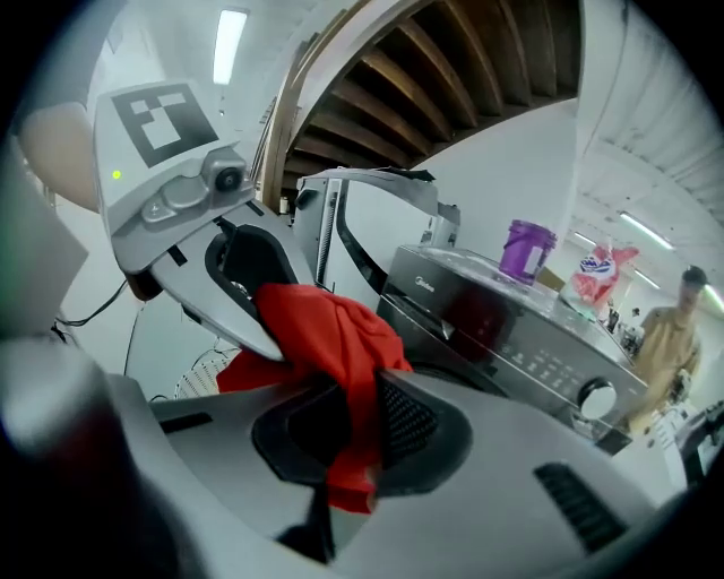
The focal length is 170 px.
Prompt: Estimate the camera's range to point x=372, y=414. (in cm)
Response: 9.5 cm

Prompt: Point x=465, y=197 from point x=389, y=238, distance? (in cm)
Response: 125.2 cm

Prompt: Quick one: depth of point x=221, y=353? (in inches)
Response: 32.8 in

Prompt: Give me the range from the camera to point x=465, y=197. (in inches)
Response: 52.1 in

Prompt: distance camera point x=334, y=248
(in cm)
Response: 68.1 cm

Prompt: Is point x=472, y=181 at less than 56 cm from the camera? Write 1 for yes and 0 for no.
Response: 0

